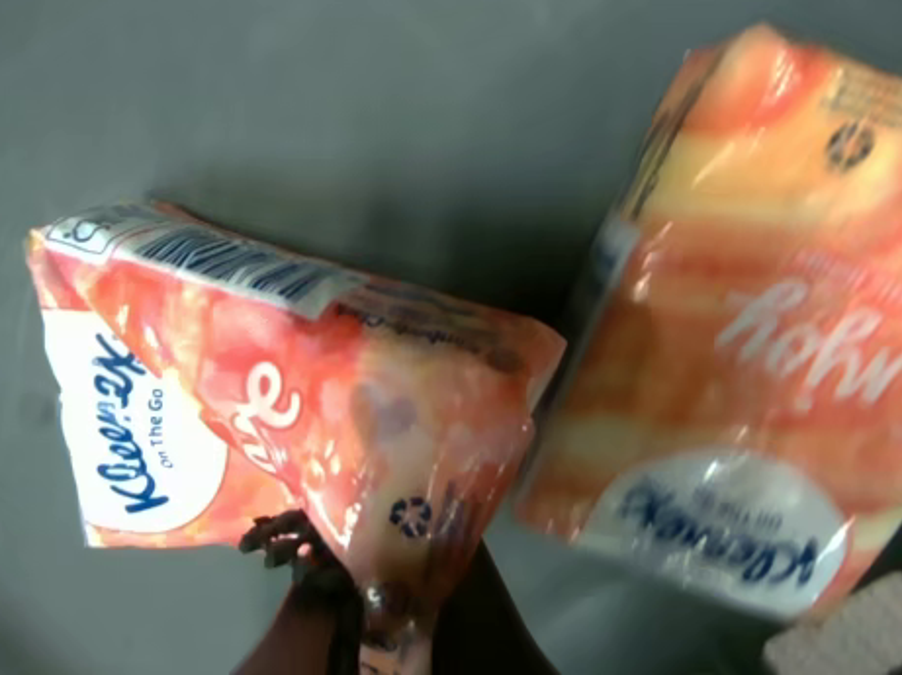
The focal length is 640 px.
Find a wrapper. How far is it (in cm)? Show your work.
Pixel: (803, 296)
Edges: (700, 590), (891, 77)
Size in pixels = √((891 − 700)² + (590 − 77)²) = 547 px
Real size ≈ 7.2 cm
Distance = focal length × real size / size in pixels = 640 × 7.2 / 547 = 8.4 cm
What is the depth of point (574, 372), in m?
0.089
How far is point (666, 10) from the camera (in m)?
0.092
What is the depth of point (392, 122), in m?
0.100
